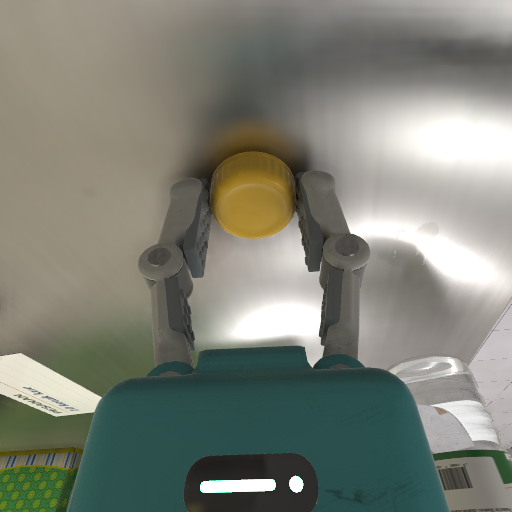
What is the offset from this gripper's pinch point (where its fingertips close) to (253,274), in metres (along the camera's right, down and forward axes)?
(0.000, 0.025, 0.056)

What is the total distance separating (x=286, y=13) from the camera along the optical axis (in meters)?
0.091

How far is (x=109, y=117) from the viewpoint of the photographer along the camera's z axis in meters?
0.112

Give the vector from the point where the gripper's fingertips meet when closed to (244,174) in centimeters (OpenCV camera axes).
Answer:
(-0.3, -1.0, -0.9)

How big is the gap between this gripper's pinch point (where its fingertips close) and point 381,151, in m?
0.051

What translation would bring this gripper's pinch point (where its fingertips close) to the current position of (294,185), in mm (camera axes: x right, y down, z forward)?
(15, -9, 3)

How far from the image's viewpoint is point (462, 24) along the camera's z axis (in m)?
0.093

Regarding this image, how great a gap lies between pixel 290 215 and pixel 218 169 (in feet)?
0.099

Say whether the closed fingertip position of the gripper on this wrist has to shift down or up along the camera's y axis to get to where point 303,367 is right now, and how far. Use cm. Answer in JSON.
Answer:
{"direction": "down", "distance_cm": 3.7}

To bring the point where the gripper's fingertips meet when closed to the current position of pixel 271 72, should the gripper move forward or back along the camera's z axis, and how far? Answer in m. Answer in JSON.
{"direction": "back", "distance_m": 0.017}

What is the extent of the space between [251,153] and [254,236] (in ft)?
0.101

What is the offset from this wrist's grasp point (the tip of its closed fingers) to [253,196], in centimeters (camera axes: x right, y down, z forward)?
(0.0, -0.4, -0.4)

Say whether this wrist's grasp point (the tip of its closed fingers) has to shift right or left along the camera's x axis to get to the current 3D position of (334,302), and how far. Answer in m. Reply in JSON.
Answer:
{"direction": "right", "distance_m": 0.020}

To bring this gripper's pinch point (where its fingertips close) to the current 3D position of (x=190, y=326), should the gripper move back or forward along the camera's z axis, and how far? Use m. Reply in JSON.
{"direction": "back", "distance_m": 0.029}

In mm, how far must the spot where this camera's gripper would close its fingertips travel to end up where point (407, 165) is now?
61

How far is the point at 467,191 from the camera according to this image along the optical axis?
0.137 m

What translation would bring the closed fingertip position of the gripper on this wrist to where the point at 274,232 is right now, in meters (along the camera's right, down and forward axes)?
(0.008, 0.007, 0.009)

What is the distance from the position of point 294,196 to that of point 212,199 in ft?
0.093

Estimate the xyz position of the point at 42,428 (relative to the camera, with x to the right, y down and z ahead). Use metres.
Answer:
(-0.236, 0.191, 0.376)

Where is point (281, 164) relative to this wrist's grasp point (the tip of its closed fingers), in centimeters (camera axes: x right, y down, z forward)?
(1.0, -1.6, -0.1)
